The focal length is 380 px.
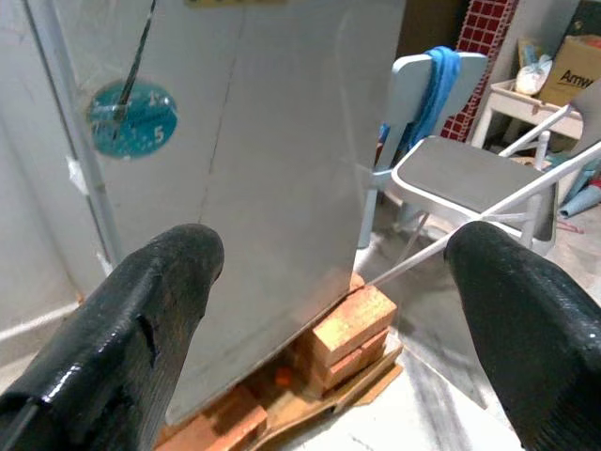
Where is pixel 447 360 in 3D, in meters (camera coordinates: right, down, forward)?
(0.376, 0.350, 0.956)

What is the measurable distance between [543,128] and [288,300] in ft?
2.669

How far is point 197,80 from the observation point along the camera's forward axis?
33.4cm

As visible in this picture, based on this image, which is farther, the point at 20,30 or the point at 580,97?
the point at 580,97

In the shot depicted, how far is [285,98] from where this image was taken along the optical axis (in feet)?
1.385

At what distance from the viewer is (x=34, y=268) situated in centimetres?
79.9

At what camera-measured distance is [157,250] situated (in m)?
0.076

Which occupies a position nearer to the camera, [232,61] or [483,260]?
[483,260]

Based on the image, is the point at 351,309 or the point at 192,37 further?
the point at 351,309

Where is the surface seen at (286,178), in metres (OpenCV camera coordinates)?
(-0.016, -0.055, 0.492)

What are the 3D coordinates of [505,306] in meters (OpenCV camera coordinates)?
(0.041, 0.017, 0.075)

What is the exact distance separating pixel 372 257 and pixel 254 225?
0.806 meters

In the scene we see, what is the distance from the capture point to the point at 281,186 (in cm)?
49.1

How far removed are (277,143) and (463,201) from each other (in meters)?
0.551

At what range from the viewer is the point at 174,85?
0.321 meters

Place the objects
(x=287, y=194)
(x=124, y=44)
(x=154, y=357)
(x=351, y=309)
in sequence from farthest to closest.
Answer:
(x=351, y=309) > (x=287, y=194) > (x=124, y=44) > (x=154, y=357)

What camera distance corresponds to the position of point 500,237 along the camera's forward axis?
87 millimetres

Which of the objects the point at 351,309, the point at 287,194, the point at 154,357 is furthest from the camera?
the point at 351,309

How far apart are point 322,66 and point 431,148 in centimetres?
66.0

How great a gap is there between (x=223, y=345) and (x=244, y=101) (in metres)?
0.366

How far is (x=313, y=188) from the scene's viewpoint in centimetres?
54.9

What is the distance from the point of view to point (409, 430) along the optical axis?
816mm

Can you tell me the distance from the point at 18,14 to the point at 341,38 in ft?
1.020
